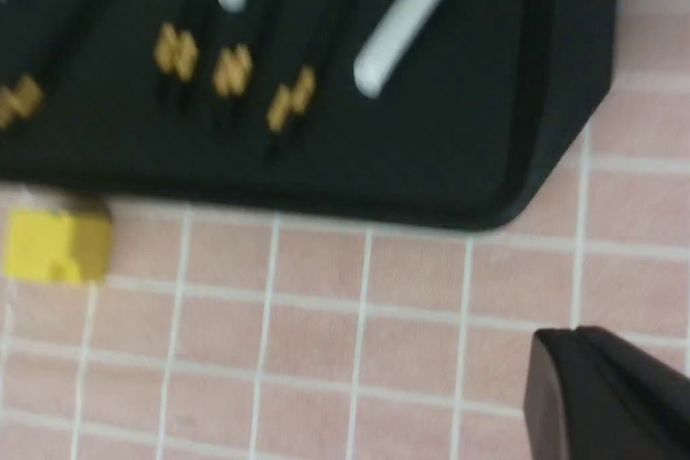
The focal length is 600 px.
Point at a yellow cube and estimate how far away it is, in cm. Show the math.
Location: (57, 245)
Endpoints: (55, 282), (59, 212)
Size in pixels = sqrt((59 - 55)^2 + (282 - 212)^2) = 70 px
Physical size ≈ 3.5 cm
Distance from the camera = focal length * physical size / size in pixels = 600 * 3.5 / 70 = 30.0 cm
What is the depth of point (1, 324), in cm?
33.8
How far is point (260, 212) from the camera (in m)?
0.314
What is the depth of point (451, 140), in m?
0.297
